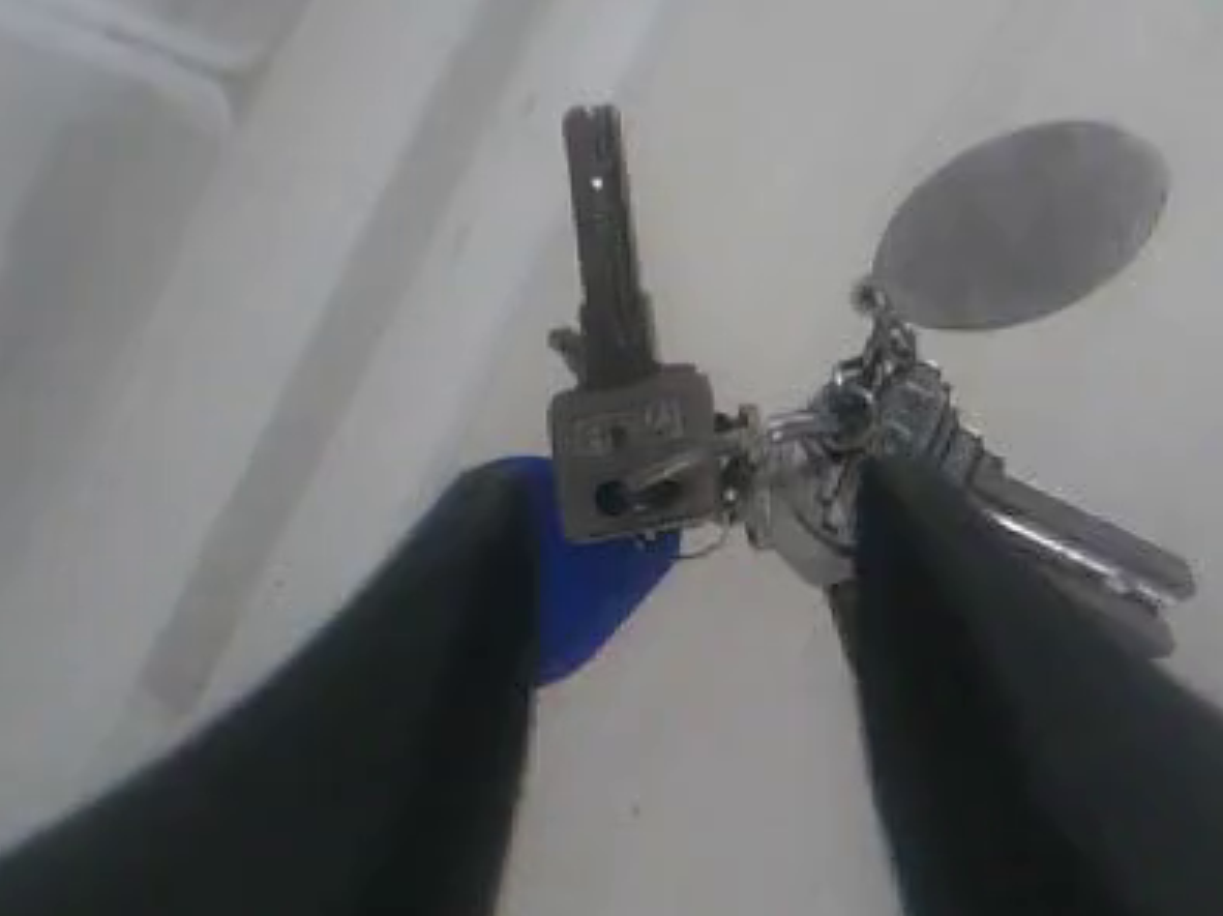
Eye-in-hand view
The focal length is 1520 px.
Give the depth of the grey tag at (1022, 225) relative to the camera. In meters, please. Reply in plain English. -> The camera sees the grey tag at (1022, 225) at a depth of 0.281m.
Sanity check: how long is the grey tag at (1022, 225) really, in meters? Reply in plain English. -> In the real world, the longest dimension of the grey tag at (1022, 225) is about 0.056m.
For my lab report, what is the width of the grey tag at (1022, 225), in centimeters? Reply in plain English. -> The real-world width of the grey tag at (1022, 225) is close to 3.4cm.
